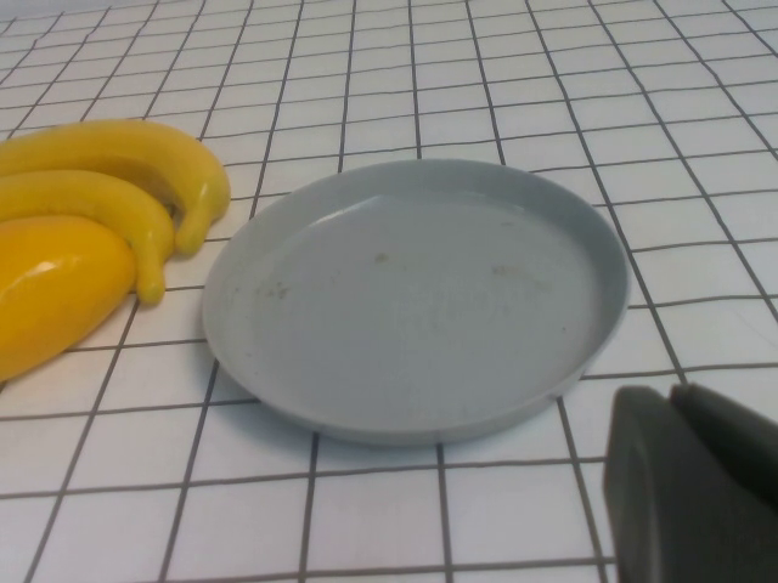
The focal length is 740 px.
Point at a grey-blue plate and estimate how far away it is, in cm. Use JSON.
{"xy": [406, 303], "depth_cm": 34.9}
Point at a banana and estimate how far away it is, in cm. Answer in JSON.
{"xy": [150, 154], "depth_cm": 42.9}
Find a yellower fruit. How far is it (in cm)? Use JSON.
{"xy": [66, 267], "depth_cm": 33.7}
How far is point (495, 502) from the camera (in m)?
0.265
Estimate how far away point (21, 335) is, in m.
0.322
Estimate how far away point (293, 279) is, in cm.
37.1
